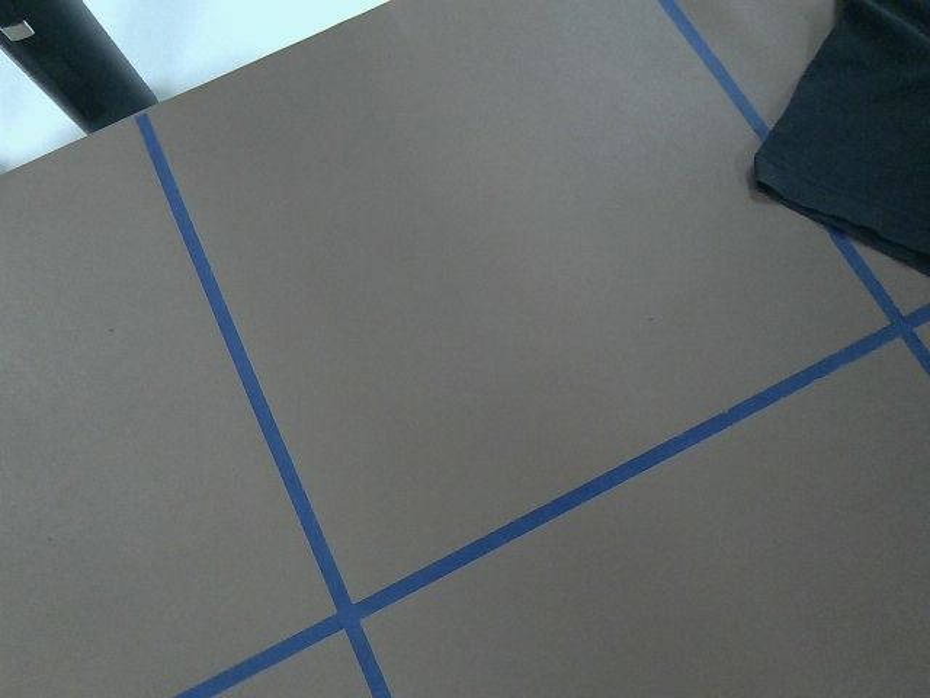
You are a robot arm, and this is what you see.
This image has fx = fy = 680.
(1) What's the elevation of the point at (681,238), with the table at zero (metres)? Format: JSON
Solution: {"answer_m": 0.000}
